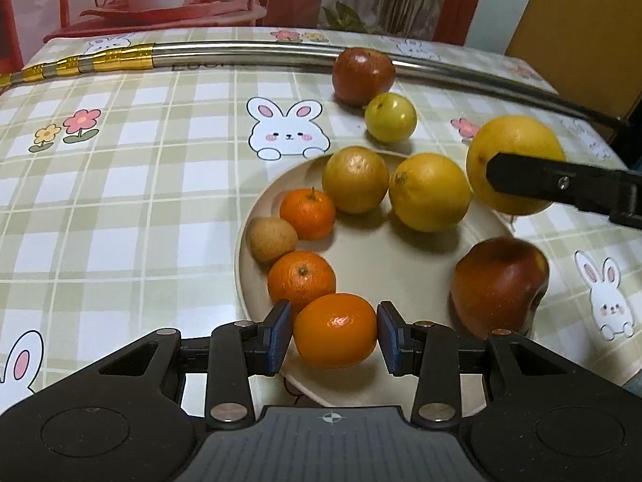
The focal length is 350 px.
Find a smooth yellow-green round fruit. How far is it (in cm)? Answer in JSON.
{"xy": [390, 117], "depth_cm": 29.7}
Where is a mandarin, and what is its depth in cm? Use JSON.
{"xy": [335, 330], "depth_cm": 13.3}
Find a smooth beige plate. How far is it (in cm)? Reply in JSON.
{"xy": [386, 270], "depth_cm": 23.1}
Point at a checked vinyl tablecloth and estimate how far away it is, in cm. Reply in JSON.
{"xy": [103, 189], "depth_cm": 23.0}
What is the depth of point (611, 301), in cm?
25.6
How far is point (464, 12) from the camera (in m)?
0.701
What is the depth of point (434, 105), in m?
0.392
